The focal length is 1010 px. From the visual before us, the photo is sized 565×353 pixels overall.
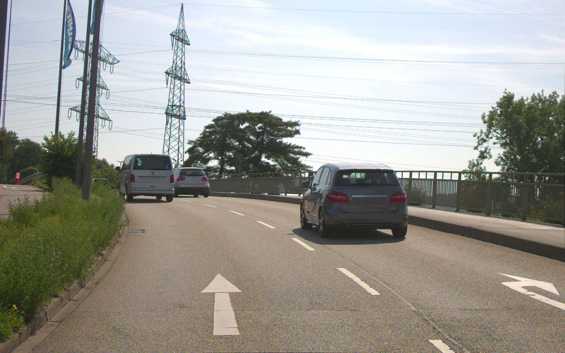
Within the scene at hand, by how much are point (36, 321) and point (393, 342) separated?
3.20 meters

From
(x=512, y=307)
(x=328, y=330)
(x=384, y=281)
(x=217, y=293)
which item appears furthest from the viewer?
(x=384, y=281)

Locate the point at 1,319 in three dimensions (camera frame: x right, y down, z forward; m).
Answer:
(-2.19, 1.15, 7.91)

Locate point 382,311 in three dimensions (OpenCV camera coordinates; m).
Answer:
(1.06, 1.43, 10.50)

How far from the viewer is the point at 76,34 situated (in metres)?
58.3

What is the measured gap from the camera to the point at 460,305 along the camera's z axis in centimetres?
1087

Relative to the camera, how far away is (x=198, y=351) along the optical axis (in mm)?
8343

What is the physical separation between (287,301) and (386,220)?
27.6 feet

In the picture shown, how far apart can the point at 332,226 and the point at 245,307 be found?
31.7ft

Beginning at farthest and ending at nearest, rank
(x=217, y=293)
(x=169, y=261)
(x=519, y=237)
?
(x=519, y=237) → (x=169, y=261) → (x=217, y=293)

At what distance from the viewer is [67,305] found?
10.6 meters

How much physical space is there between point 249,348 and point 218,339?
600mm

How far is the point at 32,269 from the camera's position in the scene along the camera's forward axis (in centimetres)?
919

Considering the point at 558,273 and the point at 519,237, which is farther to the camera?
the point at 519,237

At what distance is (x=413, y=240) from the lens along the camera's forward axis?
19.9m

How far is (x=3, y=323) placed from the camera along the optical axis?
8005 mm

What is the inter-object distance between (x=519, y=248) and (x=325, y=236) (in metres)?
4.44

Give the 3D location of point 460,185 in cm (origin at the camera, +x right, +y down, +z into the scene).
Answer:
(561, 39, 3134)

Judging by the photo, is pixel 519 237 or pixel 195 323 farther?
pixel 519 237

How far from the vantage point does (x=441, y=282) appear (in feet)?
43.1

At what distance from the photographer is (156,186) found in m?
39.5

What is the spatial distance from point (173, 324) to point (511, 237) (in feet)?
34.0

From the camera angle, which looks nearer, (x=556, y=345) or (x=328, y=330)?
(x=556, y=345)
